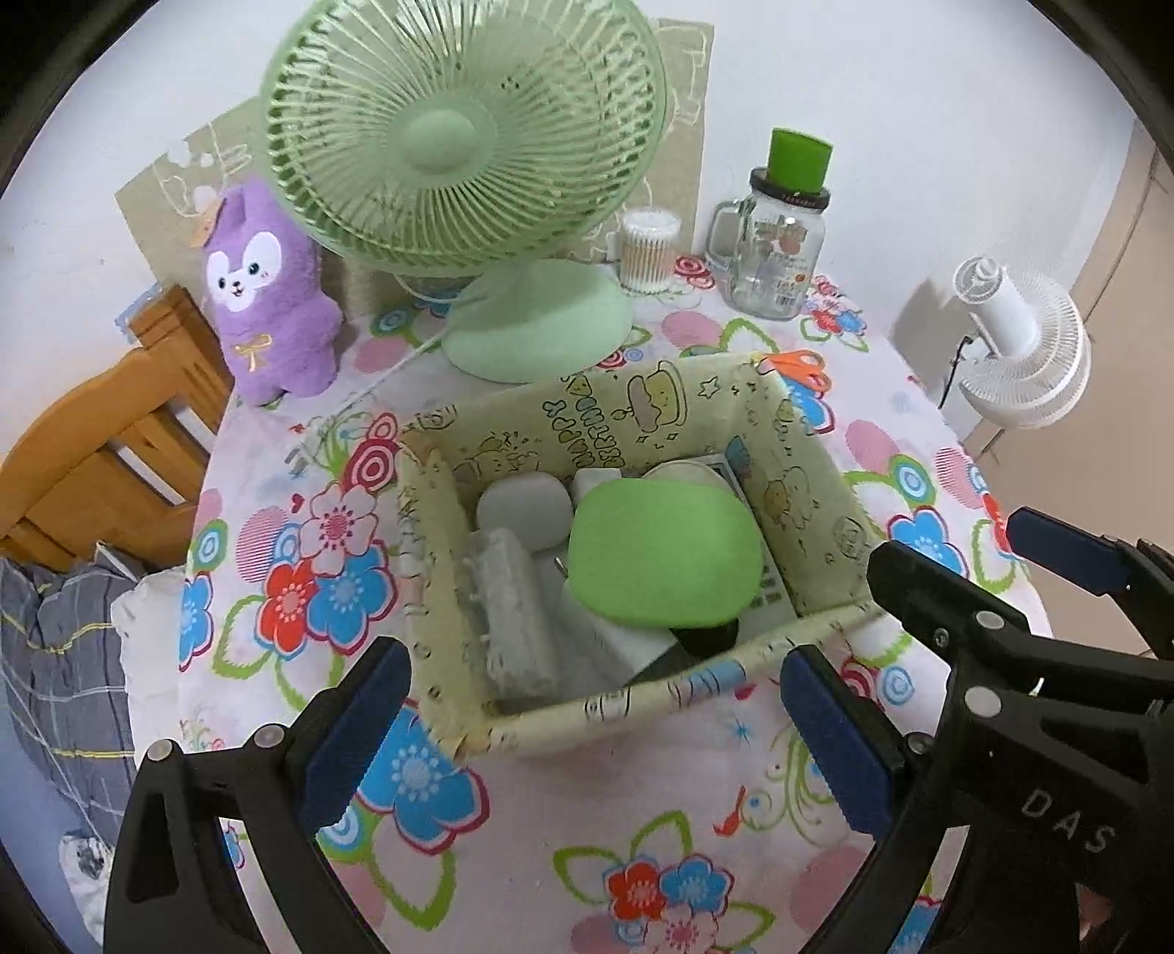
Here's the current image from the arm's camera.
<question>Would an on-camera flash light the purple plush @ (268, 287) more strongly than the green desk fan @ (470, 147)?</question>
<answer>no</answer>
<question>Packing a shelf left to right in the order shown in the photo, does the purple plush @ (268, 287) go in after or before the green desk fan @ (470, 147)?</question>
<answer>before</answer>
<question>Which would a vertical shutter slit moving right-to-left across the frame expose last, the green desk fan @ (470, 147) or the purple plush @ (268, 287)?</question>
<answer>the purple plush</answer>
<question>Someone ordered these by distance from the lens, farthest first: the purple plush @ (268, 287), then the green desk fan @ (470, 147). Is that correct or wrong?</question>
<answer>correct</answer>
